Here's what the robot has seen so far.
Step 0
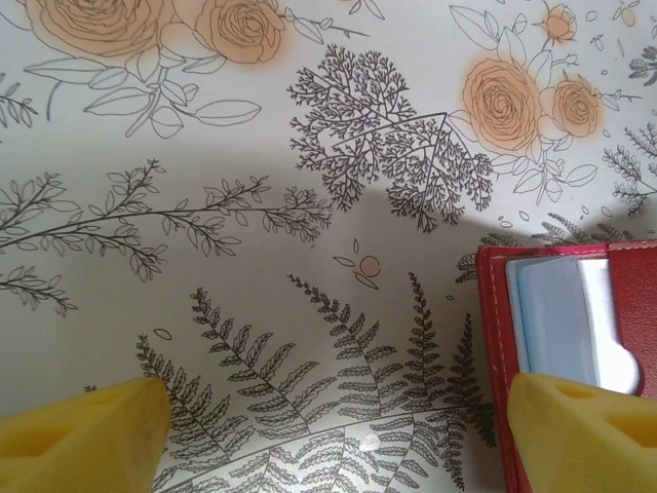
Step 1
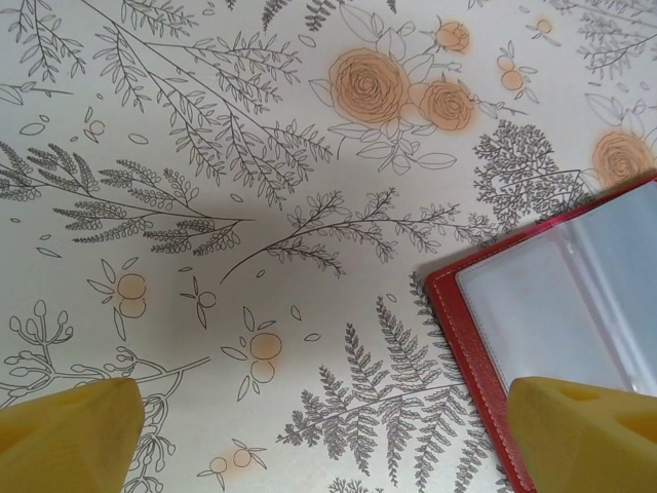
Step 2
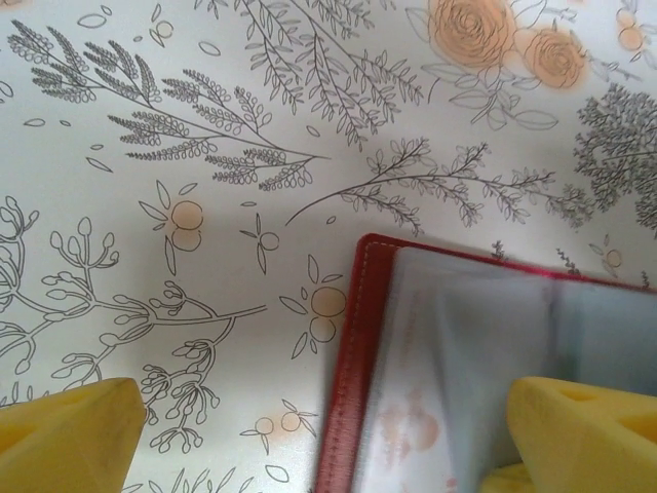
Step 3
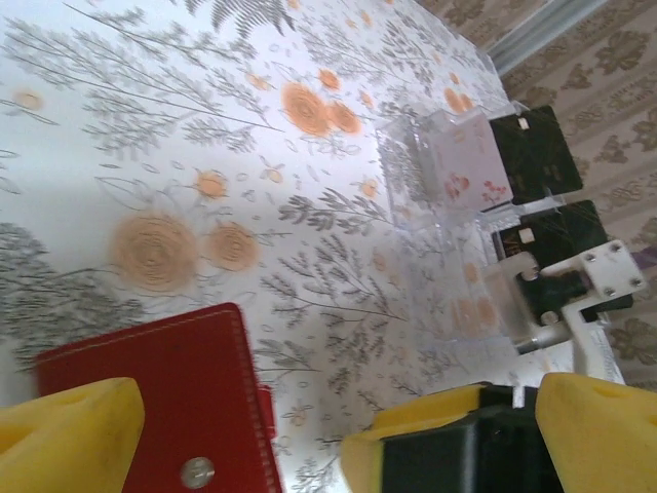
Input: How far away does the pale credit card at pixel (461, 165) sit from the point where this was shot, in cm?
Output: 34.7 cm
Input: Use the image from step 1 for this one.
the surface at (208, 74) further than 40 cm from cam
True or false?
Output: false
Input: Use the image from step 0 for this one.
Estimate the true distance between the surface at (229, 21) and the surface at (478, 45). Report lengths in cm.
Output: 10.0 cm
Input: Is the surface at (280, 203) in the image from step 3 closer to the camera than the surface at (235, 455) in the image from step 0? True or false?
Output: false
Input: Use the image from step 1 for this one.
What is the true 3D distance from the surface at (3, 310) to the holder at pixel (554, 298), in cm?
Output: 23.6 cm
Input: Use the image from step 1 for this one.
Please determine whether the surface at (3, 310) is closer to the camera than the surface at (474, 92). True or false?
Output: true
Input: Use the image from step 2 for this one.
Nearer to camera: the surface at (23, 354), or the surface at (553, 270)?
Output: the surface at (23, 354)
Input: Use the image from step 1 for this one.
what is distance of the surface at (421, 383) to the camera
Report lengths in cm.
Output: 17.4 cm
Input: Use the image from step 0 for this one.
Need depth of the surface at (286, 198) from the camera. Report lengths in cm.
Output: 13.0 cm
